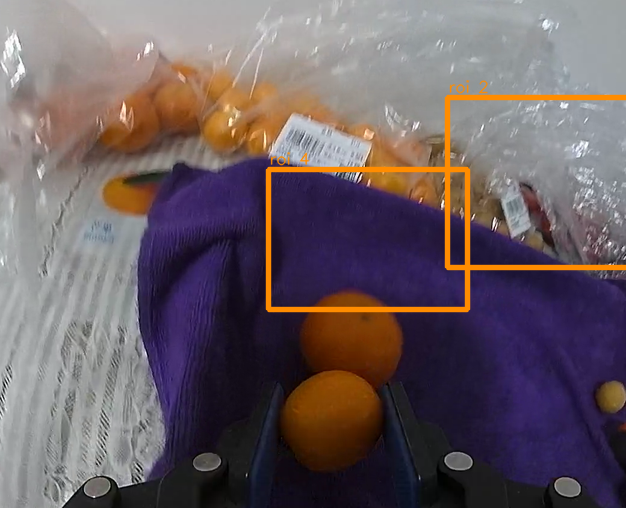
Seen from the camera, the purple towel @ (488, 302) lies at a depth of 21.6 cm.
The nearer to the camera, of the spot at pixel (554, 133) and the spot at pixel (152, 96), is the spot at pixel (152, 96).
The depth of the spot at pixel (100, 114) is 17.1 cm.
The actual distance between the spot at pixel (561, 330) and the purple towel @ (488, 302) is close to 7.4 cm.
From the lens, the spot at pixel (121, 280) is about 15.3 cm away.
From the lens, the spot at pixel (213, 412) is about 10.5 cm away.
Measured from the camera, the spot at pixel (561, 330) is 22.2 cm away.
